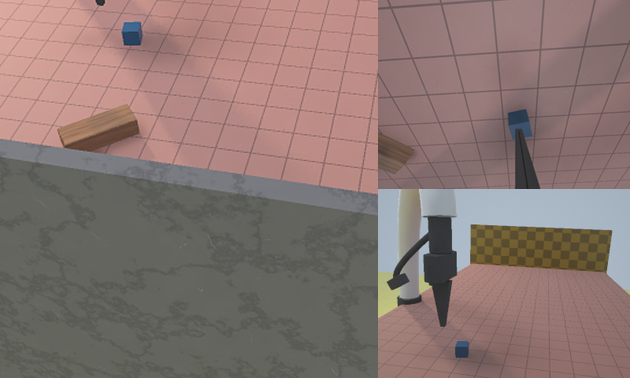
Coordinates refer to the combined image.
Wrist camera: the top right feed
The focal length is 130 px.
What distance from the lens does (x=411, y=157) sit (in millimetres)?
261

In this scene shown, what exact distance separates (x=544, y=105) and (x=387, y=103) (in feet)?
0.760

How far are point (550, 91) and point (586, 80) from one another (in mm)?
50

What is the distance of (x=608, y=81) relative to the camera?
0.586 ft

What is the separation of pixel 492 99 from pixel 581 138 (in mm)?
178

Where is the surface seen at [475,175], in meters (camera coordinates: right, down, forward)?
(-0.063, 0.182, 0.295)

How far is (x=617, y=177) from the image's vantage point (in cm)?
30.1

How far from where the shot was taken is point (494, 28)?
0.479 ft

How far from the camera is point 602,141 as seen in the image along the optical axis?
9.42 inches

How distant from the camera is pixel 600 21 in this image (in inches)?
5.59

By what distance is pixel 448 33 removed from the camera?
5.83 inches

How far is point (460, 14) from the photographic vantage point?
0.139m

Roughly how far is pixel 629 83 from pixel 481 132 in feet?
0.755

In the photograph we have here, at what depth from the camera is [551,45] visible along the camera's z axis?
15.5 cm

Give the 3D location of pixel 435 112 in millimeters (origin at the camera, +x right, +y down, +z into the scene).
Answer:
(-106, 29, 205)

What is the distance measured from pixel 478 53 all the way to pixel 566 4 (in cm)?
10.8

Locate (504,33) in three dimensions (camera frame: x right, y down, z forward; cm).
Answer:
(0.0, -6.9, 14.8)

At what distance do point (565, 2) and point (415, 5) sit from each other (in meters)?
0.153
